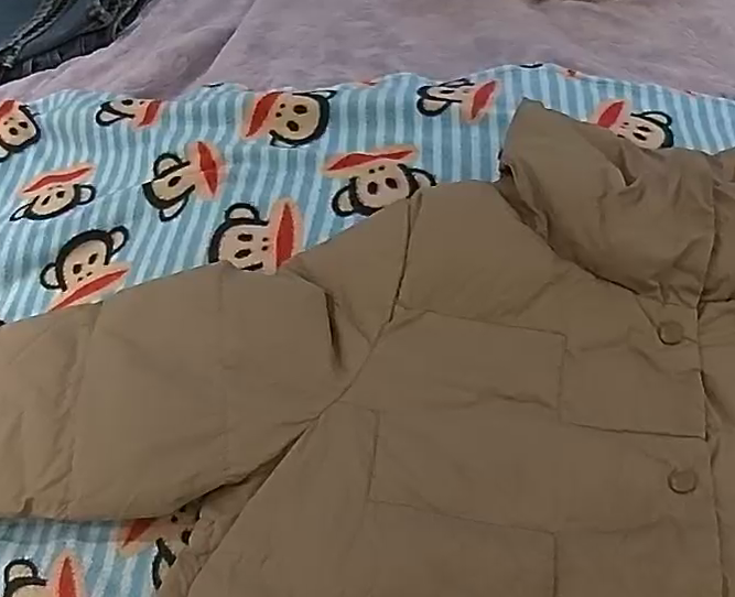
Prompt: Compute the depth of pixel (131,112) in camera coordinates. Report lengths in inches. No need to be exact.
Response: It's about 22 in away.

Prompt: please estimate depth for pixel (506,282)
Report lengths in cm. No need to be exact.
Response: 40 cm from the camera.

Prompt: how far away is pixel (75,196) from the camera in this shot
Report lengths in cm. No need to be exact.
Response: Roughly 53 cm from the viewpoint.

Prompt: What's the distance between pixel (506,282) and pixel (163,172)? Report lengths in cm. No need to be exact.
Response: Around 30 cm, point to point.

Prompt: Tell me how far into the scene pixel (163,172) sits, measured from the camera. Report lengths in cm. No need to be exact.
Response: I'd say 53 cm.

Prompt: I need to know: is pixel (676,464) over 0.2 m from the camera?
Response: Yes.

